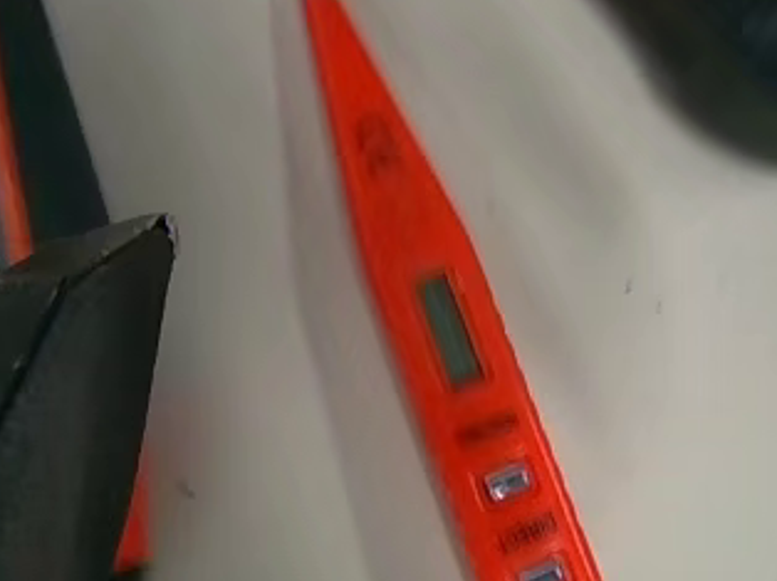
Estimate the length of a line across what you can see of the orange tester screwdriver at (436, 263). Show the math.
Real size ~ 1.6 cm
Endpoints: (373, 288), (475, 249)
Size in pixels = sqrt((475 - 373)**2 + (288 - 249)**2) = 109 px
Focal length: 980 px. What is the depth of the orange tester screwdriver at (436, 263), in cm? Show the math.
Depth = focal length * real size / size in pixels = 980 * 1.6 / 109 = 14.4 cm
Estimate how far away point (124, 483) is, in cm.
8.6
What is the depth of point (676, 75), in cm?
15.9
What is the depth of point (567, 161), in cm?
15.4
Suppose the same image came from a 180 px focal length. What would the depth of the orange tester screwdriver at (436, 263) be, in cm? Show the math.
Depth = focal length * real size / size in pixels = 180 * 1.6 / 109 = 2.6 cm
